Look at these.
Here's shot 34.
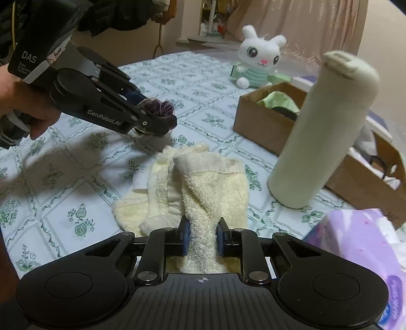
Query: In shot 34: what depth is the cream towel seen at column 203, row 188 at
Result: roughly 14.1 centimetres
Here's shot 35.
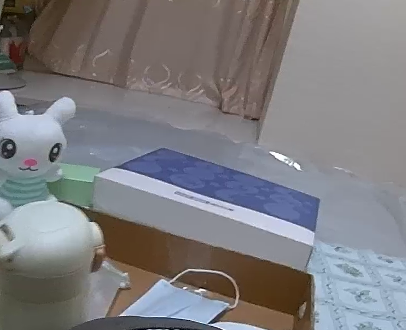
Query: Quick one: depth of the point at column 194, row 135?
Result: roughly 125.2 centimetres
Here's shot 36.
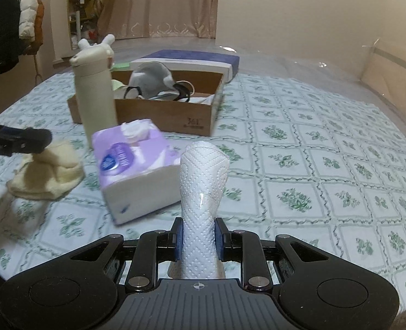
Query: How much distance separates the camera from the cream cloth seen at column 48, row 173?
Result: roughly 25.1 centimetres
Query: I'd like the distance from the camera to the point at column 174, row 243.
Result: roughly 9.5 centimetres
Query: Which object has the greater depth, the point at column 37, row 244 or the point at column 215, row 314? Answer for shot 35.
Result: the point at column 215, row 314
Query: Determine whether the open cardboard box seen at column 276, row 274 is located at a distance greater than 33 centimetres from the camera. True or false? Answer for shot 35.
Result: true
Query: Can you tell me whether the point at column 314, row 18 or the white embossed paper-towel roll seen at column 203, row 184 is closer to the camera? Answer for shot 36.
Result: the white embossed paper-towel roll seen at column 203, row 184
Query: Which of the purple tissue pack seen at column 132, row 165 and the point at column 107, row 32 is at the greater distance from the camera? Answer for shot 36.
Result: the point at column 107, row 32
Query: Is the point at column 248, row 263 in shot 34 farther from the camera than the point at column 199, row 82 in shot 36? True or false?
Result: false
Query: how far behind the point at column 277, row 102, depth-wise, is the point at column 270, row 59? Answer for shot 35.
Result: roughly 59.7 centimetres
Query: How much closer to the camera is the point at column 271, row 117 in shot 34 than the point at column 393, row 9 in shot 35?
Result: 100.7 centimetres
